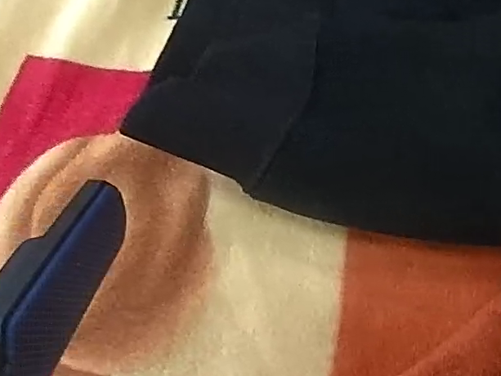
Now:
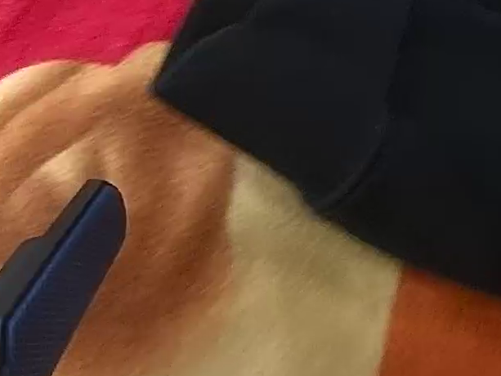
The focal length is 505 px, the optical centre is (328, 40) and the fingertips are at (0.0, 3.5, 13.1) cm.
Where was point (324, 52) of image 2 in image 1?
[249, 83]
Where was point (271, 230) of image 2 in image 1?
[241, 223]
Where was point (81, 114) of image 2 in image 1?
[95, 171]
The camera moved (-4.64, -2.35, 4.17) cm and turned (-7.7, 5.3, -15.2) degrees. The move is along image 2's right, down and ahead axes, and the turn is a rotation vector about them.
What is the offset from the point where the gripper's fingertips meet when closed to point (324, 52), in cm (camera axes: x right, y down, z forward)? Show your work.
In image 1: (249, 83)
Lens distortion: small
Without the rotation = (249, 83) rotated by (7.7, -5.3, 15.2) degrees = (201, -13)
Disparity in x = 201 - 324 = -123 px
Pixels from centre = 201 - 328 = -127 px
Depth = (focal length × move right - pixels from centre × move ahead) / disparity = (505 × (-4.64) - (-127) × 4.17) / (-123) = (-2343.2 - (-529.59)) / (-123) = -1813.61 / (-123) = 14.7 cm
Right of the camera = (x - centre x) × depth / focal length = (324 - 328) × 14.7 / 505 = -0.1 cm
Down from the camera = (y - centre y) × depth / focal length = (52 - 40) × 14.7 / 505 = 0.3 cm
From the fingertips = (right, down, depth) - fingertips = (-0.1, 0.3, 14.7) - (0.0, 3.5, 13.1) = (-0.1, -3.2, 1.6) cm
Between the fingers? no
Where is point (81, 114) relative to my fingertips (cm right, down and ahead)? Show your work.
In image 1: (95, 171)
Lens distortion: significant, but it mostly cancels in the depth
Without the rotation = (95, 171) rotated by (7.7, -5.3, 15.2) degrees = (22, 33)
Disparity in y = 33 - 114 = -81 px
Pixels from centre = 33 - 40 = -7 px
Depth = (focal length × move down - pixels from centre × move ahead) / disparity = (505 × (-2.35) - (-7) × 4.17) / (-81) = (-1186.75 - (-29.19)) / (-81) = -1157.56 / (-81) = 14.3 cm
Right of the camera ≈ -7.7 cm
Down from the camera ≈ 2.3 cm
From the fingertips = (right, down, depth) - fingertips = (-7.7, 2.3, 14.3) - (0.0, 3.5, 13.1) = (-7.7, -1.2, 1.2) cm
Between the fingers? no
